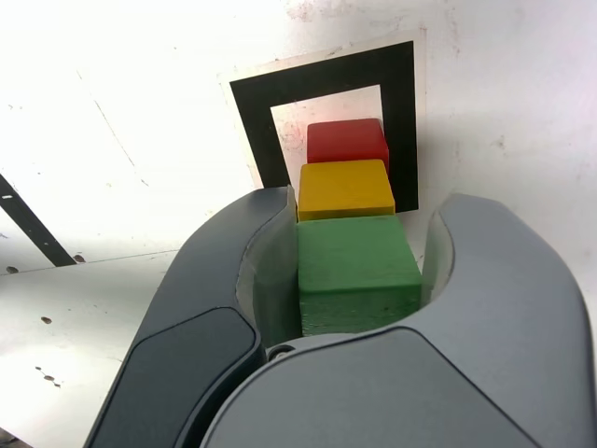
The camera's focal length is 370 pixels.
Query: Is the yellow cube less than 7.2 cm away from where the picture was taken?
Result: No.
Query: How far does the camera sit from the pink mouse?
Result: No pink mouse in view.
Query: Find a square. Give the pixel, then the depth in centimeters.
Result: <326, 78>, 19.5 cm
